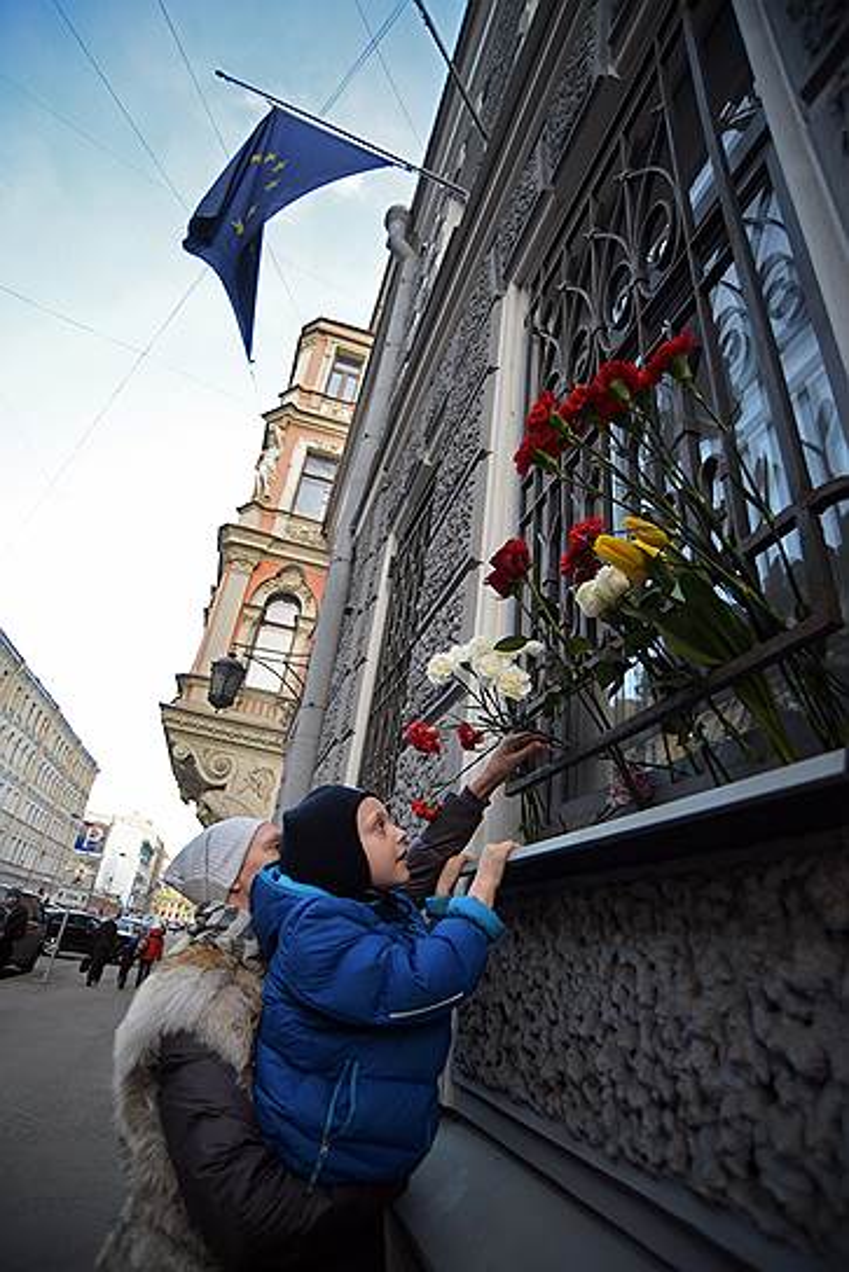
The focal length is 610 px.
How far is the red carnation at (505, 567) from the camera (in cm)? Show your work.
Edge pixels: (508, 539), (508, 598)
Real size ~ 14.8 cm
Size in pixels = 598 - 539 = 59 px
Distance from the camera = focal length * real size / size in pixels = 610 * 14.8 / 59 = 153.0 cm
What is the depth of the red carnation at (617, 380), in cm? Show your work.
Edge pixels: (594, 380), (640, 380)
Real size ~ 9.1 cm
Size in pixels = 640 - 594 = 46 px
Distance from the camera = focal length * real size / size in pixels = 610 * 9.1 / 46 = 120.7 cm
